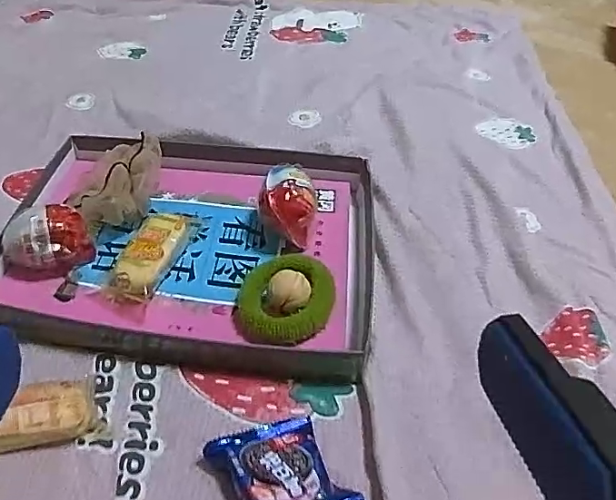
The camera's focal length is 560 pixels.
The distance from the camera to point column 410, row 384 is 0.379 m.
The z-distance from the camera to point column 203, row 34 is 0.784 m.
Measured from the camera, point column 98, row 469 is 0.314 m away.
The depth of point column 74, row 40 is 0.744 m.
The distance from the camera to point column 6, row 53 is 0.704 m.
